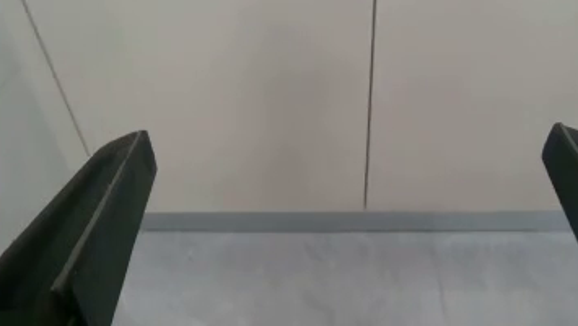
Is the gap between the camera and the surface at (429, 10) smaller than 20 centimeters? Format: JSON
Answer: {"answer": false}
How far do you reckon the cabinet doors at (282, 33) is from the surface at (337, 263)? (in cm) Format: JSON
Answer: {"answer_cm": 38.3}
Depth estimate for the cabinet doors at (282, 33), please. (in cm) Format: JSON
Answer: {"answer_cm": 56.3}
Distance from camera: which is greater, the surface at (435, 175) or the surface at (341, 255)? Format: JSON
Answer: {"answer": "surface at (341, 255)"}
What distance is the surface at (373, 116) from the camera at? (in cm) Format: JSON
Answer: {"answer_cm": 63.2}
